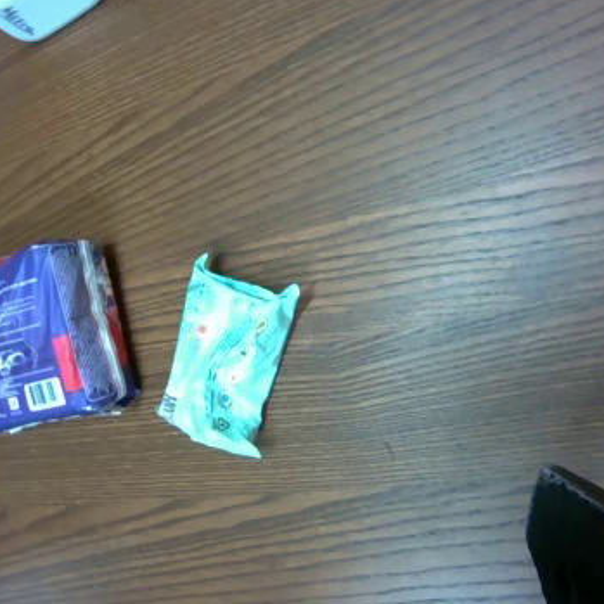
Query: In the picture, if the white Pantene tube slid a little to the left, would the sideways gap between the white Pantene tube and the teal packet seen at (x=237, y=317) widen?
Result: yes
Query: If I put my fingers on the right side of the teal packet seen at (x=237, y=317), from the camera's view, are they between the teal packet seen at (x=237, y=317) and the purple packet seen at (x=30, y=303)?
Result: no
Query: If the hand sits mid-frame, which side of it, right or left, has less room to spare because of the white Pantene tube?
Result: left
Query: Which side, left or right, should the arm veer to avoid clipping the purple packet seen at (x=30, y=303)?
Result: right
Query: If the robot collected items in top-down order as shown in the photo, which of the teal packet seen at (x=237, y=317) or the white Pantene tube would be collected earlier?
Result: the white Pantene tube
